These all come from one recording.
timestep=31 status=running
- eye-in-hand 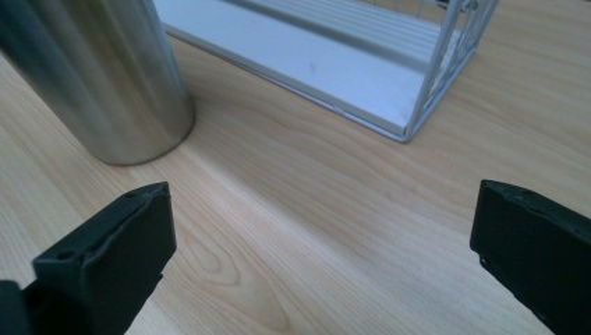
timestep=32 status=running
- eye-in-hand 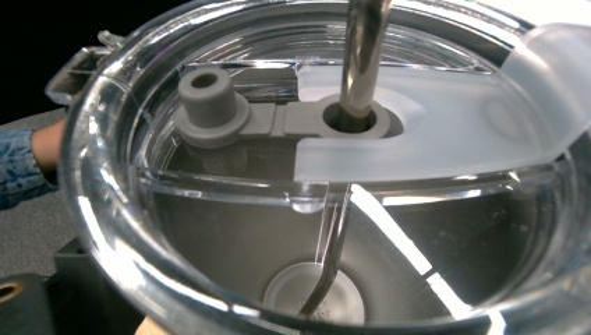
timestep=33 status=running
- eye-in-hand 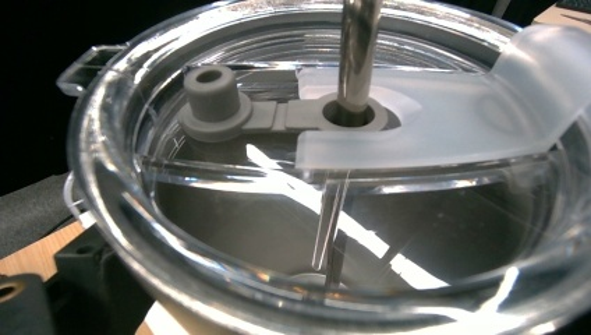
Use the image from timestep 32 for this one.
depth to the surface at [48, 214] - 111.5 cm.
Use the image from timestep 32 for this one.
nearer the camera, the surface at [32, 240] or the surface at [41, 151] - The surface at [41, 151].
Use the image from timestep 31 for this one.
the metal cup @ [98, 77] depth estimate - 16.9 cm.
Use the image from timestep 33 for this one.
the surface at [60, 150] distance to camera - 122.9 cm.
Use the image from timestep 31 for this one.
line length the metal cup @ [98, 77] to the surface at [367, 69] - 20.1 cm.
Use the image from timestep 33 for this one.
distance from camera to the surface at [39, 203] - 119.6 cm.
